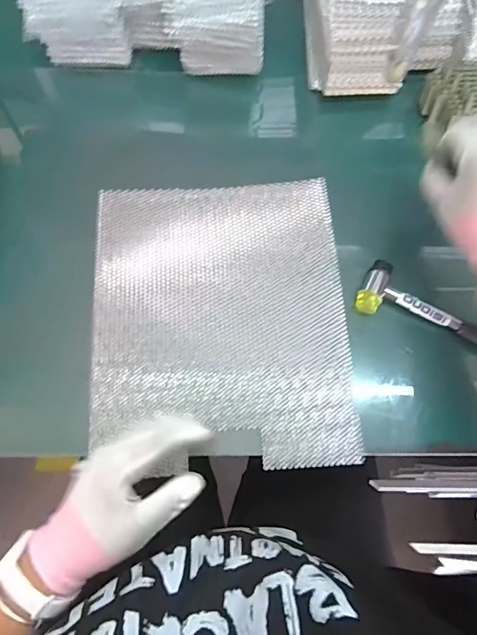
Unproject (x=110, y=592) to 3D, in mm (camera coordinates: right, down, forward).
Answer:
(-88, 188, 306)

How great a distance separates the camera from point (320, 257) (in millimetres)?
512

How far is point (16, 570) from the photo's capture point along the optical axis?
1.099ft

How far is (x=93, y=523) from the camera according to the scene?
330mm

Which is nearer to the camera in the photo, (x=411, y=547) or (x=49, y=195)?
(x=411, y=547)

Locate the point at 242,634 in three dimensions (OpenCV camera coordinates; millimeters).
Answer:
(3, 194, 274)

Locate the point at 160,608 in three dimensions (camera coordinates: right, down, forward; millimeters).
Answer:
(-50, 189, 290)

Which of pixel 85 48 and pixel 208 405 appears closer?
pixel 208 405

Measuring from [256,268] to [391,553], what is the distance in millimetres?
440

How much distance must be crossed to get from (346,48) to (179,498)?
0.537m

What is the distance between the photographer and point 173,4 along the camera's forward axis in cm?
51.4

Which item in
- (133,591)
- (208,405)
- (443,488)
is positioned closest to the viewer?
(133,591)

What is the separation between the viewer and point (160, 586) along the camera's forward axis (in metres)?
0.304

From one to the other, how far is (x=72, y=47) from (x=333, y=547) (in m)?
0.760

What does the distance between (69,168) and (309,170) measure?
43.3 cm

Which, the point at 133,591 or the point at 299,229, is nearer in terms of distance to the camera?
the point at 133,591

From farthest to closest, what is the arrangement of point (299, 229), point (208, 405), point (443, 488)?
point (443, 488)
point (299, 229)
point (208, 405)

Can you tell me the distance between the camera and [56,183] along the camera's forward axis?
813mm

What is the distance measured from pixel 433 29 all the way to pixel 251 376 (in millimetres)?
502

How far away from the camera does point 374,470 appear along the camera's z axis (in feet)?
2.224

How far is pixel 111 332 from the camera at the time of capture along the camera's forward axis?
48.8 cm

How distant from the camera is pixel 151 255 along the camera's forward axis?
1.707ft

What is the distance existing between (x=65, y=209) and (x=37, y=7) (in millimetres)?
355
